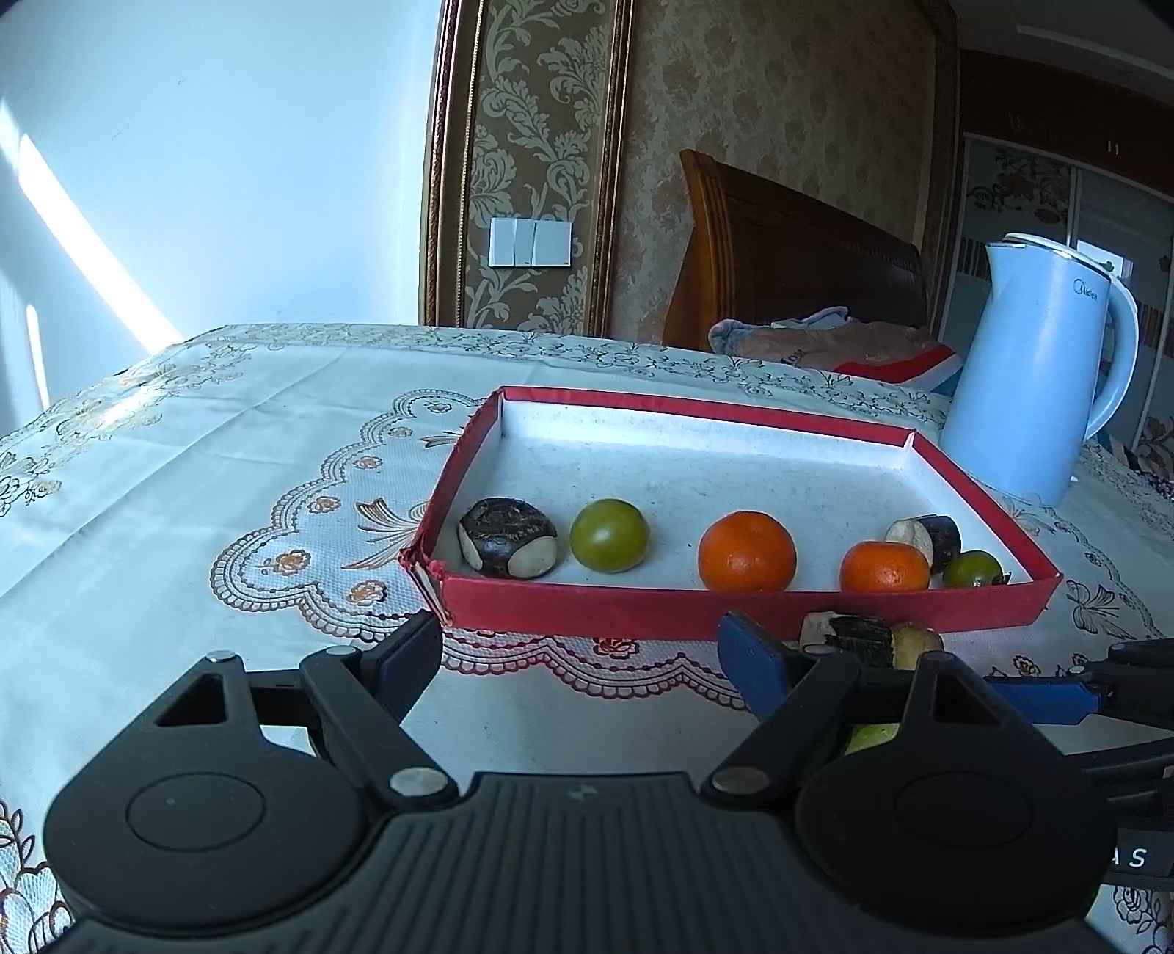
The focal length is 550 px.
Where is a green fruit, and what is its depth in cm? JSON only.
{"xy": [609, 531], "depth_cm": 23.6}
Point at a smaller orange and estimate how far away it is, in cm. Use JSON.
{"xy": [874, 564], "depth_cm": 21.7}
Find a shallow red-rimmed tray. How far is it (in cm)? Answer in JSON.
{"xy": [690, 461], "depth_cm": 35.6}
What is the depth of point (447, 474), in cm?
25.3
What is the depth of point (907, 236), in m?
2.135
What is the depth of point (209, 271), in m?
0.672
